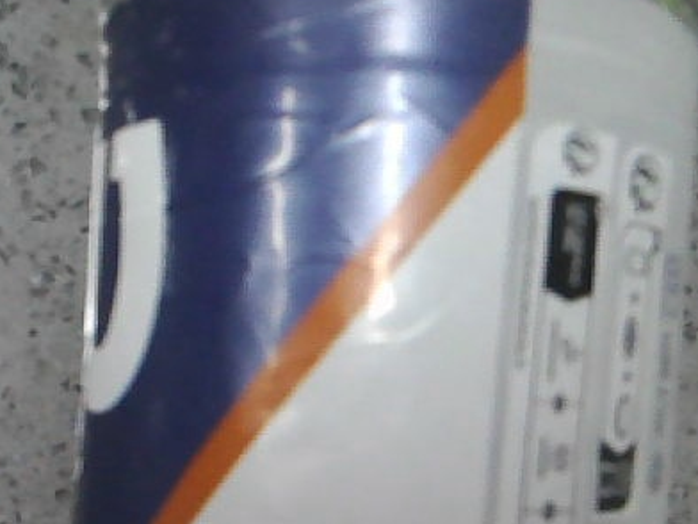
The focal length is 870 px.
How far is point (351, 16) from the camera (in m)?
0.075
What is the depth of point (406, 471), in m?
0.077
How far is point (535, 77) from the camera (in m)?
0.078
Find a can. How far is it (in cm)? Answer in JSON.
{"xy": [383, 327], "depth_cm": 7.6}
